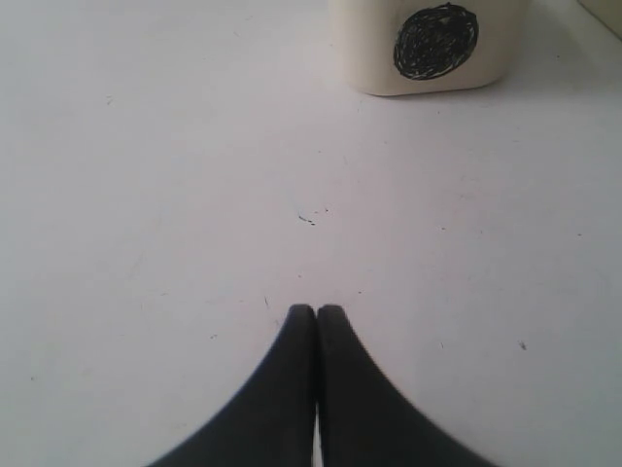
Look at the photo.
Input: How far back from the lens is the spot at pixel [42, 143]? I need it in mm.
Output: Approximately 403 millimetres.
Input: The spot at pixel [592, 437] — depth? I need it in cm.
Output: Approximately 21.2 centimetres.
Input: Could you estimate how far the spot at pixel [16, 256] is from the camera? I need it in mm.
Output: Approximately 310 millimetres.
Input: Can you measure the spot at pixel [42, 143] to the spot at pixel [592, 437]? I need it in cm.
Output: Approximately 42.5 centimetres.
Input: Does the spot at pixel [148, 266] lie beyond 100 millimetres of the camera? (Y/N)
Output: Y.
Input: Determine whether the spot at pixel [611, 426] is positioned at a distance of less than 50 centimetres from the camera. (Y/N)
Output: Y.
